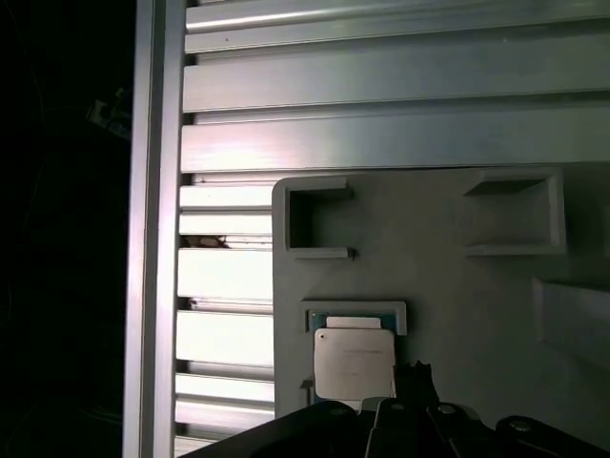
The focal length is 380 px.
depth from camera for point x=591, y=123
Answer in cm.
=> 18.8cm
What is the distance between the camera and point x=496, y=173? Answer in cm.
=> 16.5cm
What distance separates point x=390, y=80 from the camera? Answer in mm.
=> 214mm
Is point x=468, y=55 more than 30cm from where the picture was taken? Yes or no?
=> No
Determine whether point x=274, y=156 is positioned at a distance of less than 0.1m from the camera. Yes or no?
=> No
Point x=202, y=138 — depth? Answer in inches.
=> 9.4in
